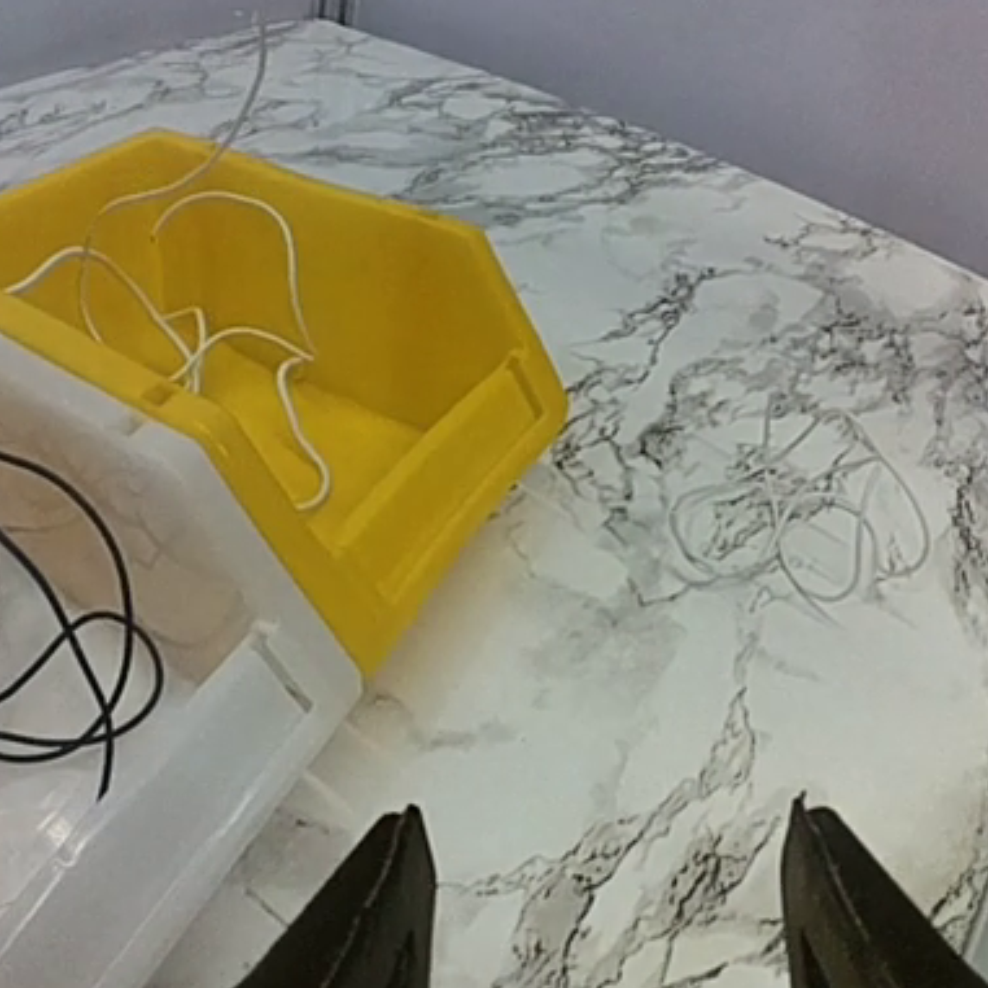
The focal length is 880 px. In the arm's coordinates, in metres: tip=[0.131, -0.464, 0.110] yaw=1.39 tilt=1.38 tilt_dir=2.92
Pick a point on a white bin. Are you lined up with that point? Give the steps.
White bin: at (79, 893)
Spot straight below the gripper: below the picture
Offset right in the picture ≈ -0.080 m
Offset up in the picture ≈ 0.001 m
Picture right, in the arm's axes = (cos(yaw), sin(yaw)) = (cos(1.39), sin(1.39)) = (0.180, 0.984)
Picture up, in the arm's axes = (-sin(yaw), cos(yaw)) = (-0.984, 0.180)
Move = offset right × picture right + offset up × picture up = -0.080 × (0.180, 0.984) + 0.001 × (-0.984, 0.180) = (-0.015, -0.079) m
Goal = tip + move = (0.131, -0.464) + (-0.015, -0.079) = (0.116, -0.543) m
Distance to move = √((-0.015)² + (-0.079)²) = 0.080 m
Lined up (within 0.02 m)? 0.080 ≥ 0.02, so no
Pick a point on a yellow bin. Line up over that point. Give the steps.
Yellow bin: at (395, 328)
Spot straight below the gripper: below the picture
Offset right in the picture ≈ -0.055 m
Offset up in the picture ≈ 0.192 m
Picture right, in the arm's axes = (cos(yaw), sin(yaw)) = (cos(1.39), sin(1.39)) = (0.180, 0.984)
Picture up, in the arm's axes = (-sin(yaw), cos(yaw)) = (-0.984, 0.180)
Move = offset right × picture right + offset up × picture up = -0.055 × (0.180, 0.984) + 0.192 × (-0.984, 0.180) = (-0.199, -0.020) m
Goal = tip + move = (0.131, -0.464) + (-0.199, -0.020) = (-0.068, -0.484) m
Distance to move = √((-0.199)² + (-0.020)²) = 0.200 m
Lined up already (within 0.02 m)? 0.200 ≥ 0.02, so no
